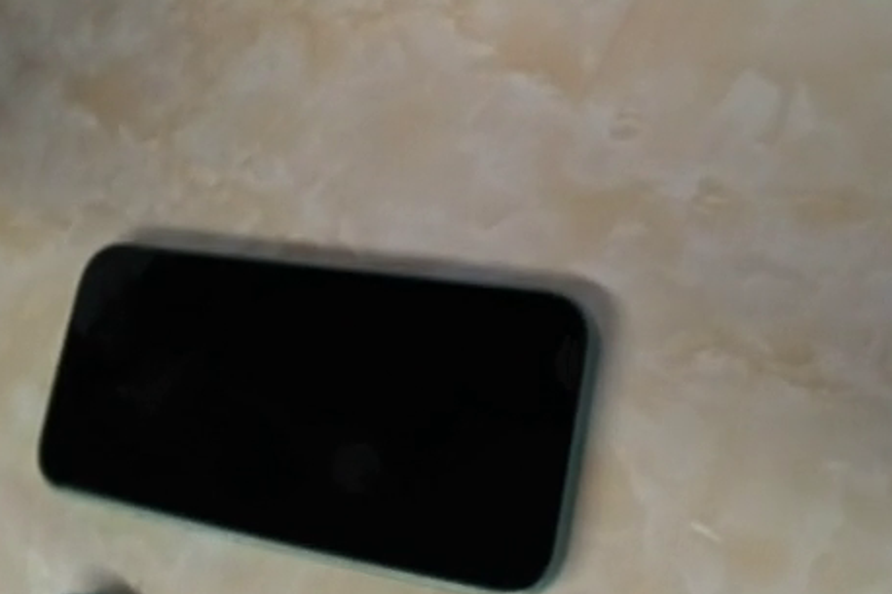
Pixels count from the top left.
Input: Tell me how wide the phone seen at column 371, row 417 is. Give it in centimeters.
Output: 6.9 cm.
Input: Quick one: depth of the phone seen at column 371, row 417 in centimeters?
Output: 23.3 cm.
